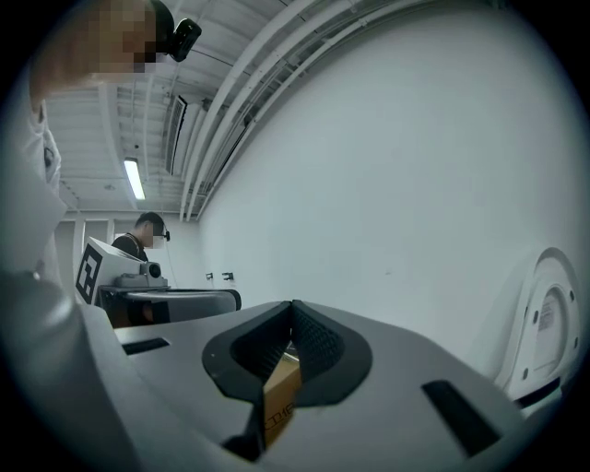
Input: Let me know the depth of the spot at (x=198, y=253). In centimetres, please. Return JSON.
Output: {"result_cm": 315.2}
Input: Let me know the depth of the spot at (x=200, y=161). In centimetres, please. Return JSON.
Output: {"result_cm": 158.8}
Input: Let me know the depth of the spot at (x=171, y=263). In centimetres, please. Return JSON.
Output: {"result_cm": 273.1}
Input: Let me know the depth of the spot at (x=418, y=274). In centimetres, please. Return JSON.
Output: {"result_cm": 43.6}
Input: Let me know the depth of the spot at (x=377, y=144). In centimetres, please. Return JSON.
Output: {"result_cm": 52.4}
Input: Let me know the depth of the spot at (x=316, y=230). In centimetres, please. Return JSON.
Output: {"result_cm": 77.9}
